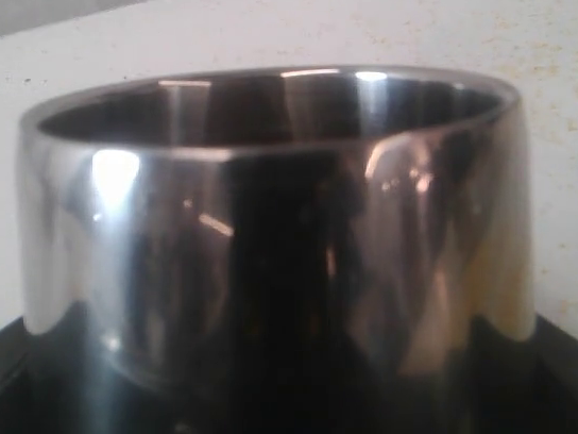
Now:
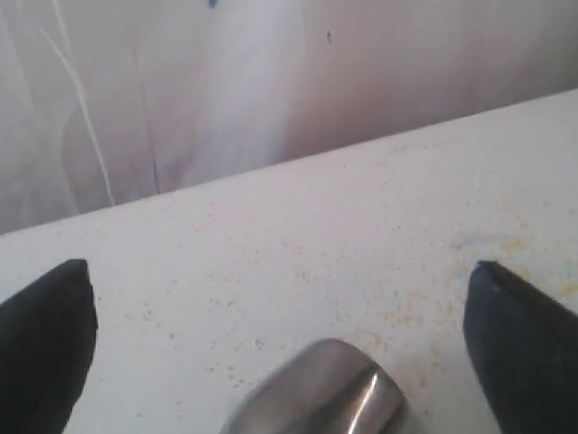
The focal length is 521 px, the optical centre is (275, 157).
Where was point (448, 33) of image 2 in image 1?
out of view
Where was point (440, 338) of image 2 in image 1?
out of view
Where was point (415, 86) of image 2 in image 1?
out of view
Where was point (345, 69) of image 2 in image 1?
out of view
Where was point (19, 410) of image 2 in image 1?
on the gripper
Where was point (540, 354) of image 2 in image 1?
on the gripper
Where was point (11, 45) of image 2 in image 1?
out of view
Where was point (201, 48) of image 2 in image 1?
out of view
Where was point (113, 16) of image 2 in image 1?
out of view
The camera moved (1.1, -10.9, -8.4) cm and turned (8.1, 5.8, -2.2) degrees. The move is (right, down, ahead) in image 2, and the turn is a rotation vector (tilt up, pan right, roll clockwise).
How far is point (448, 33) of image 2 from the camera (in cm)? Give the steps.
Same point in image 1: out of view, so can't triangulate
Depth: about 59.8 cm
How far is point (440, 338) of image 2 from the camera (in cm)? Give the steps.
Same point in image 1: out of view, so can't triangulate
Depth: about 33.9 cm
